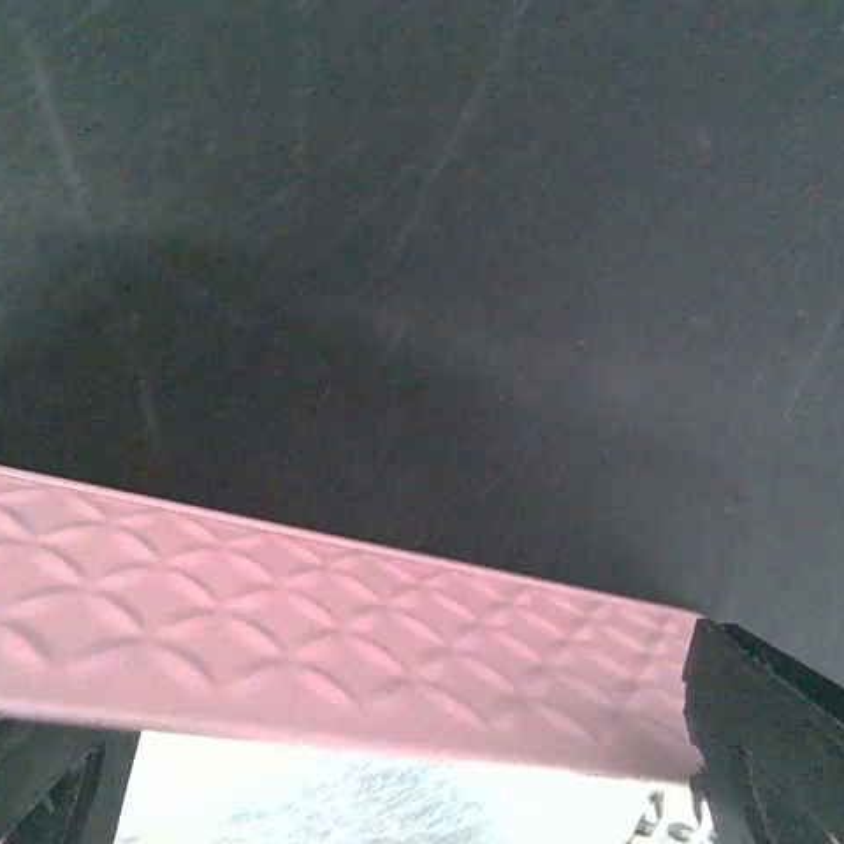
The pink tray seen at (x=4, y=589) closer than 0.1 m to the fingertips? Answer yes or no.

yes

